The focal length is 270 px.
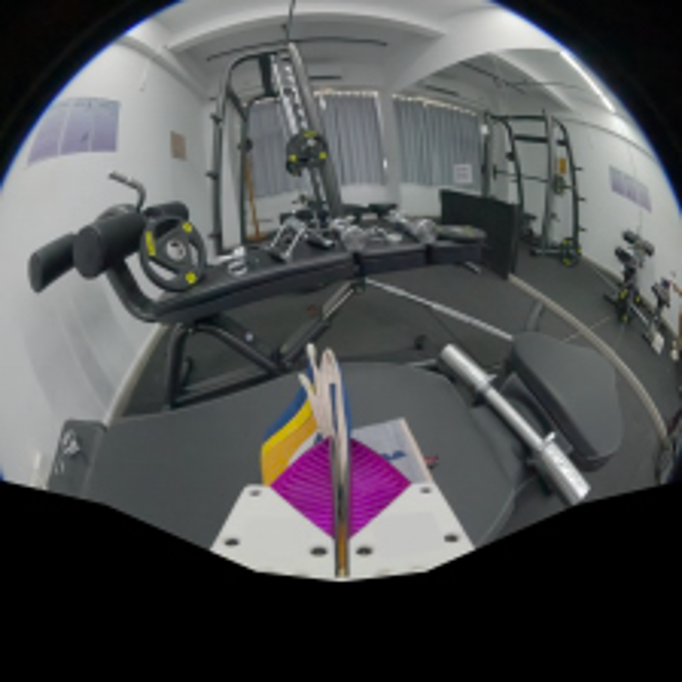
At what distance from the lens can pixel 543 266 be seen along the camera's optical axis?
234.1 centimetres

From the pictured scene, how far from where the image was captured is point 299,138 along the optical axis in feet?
5.005

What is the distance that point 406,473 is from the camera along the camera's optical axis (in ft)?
0.903

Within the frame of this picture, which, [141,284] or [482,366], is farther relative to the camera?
[141,284]

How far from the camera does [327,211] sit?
6.607ft

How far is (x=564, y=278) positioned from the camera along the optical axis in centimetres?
204.5

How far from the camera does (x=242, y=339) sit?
3.027 ft

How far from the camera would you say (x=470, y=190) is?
13.978 ft

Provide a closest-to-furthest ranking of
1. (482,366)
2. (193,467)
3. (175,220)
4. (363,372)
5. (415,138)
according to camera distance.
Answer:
(193,467)
(363,372)
(175,220)
(482,366)
(415,138)

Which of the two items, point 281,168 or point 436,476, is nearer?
point 436,476

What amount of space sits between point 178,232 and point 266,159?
391.1cm

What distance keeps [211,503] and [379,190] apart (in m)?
4.908

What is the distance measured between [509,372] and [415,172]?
483.1cm

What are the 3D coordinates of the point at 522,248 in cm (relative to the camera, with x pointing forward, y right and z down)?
(292.9, 253.5, -128.7)

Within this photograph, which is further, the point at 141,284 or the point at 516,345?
the point at 141,284

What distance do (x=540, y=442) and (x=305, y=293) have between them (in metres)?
1.867

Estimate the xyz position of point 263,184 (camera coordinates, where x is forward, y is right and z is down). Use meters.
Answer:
(3.739, -1.291, -2.581)

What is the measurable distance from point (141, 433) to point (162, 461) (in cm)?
9.2

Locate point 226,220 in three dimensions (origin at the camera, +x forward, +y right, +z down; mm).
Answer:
(3467, -1724, -1797)

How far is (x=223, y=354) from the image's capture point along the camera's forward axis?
145.2 cm

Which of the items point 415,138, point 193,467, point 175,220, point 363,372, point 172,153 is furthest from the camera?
point 415,138

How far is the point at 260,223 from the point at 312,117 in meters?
2.920

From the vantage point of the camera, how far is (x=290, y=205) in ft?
13.207
